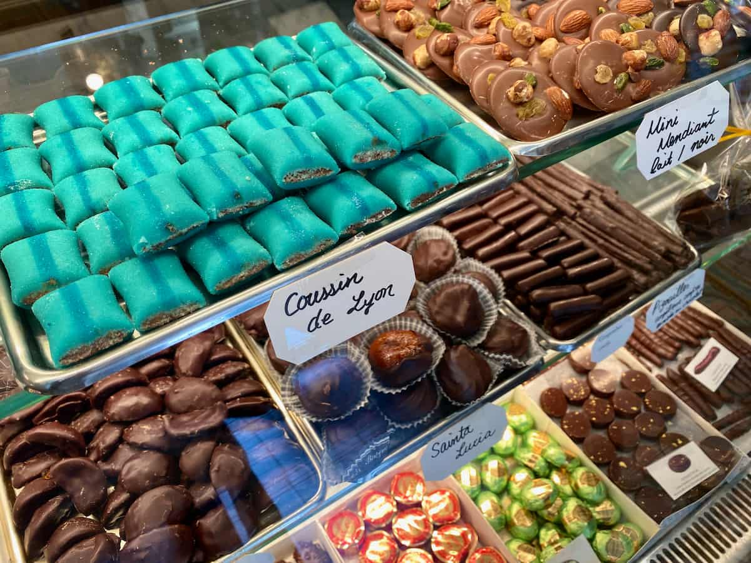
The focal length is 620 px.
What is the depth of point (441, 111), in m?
0.292
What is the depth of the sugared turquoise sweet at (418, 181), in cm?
26.2
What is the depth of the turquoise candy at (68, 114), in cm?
29.0
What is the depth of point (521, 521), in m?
0.408
